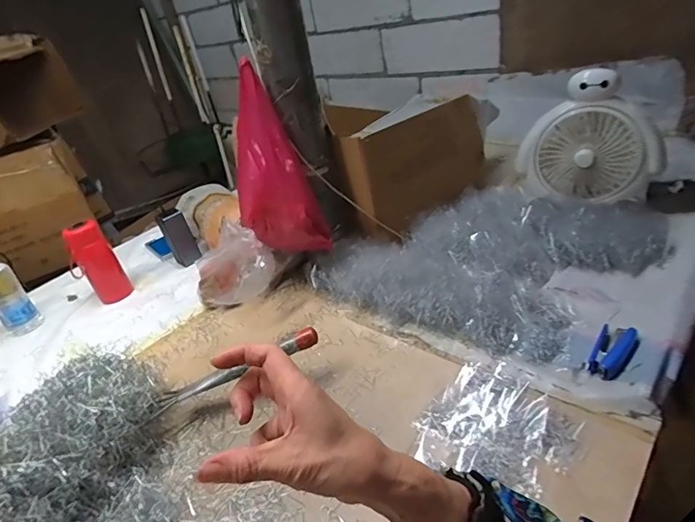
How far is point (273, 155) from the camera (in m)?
0.69
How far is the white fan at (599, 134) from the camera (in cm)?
90.4
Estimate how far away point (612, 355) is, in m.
0.59
